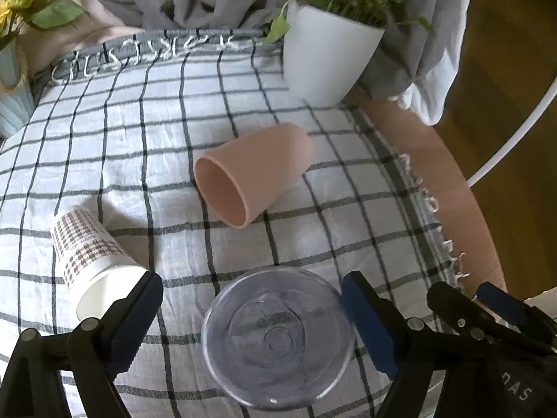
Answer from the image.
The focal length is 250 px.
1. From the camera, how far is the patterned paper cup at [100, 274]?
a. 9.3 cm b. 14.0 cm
b
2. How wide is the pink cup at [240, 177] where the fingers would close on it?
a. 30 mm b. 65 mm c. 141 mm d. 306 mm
b
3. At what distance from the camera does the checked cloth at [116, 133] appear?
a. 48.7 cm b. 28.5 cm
b
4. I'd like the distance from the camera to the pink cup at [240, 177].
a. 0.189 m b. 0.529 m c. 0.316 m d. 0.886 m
a
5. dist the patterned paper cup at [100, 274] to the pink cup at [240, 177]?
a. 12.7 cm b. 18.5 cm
a
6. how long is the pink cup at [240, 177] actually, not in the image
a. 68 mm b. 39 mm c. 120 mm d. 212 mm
c
